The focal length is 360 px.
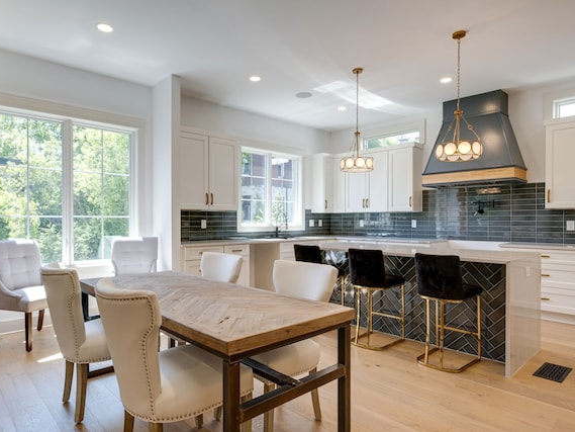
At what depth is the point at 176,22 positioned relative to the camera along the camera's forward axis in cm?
307

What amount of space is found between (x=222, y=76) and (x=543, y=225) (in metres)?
4.39

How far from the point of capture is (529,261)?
118 inches

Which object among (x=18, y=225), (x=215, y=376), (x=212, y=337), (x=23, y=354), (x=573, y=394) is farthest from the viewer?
(x=18, y=225)

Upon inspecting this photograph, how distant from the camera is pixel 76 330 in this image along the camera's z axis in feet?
6.39

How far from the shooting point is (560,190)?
4388 mm

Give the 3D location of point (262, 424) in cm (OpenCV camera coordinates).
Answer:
(-15, 120, 208)

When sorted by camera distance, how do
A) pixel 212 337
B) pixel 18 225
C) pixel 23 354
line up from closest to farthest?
pixel 212 337 → pixel 23 354 → pixel 18 225

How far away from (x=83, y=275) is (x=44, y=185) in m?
1.07

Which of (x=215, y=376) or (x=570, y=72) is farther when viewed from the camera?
(x=570, y=72)

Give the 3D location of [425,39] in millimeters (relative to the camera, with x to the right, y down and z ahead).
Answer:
(1290, -1641, 3437)

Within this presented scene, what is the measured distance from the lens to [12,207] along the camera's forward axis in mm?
3652

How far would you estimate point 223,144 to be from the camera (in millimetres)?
5040

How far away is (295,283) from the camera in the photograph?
7.57 feet

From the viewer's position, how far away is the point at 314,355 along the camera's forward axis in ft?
6.55

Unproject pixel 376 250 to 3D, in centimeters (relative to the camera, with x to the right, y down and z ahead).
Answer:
(78, 30, 321)

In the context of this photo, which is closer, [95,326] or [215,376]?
[215,376]

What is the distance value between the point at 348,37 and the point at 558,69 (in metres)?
2.60

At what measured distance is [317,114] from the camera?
19.5 ft

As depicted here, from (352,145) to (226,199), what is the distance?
2683 mm

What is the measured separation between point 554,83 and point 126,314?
5.46 metres

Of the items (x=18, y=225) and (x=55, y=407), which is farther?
(x=18, y=225)

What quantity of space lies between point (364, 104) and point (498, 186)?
2.17 meters
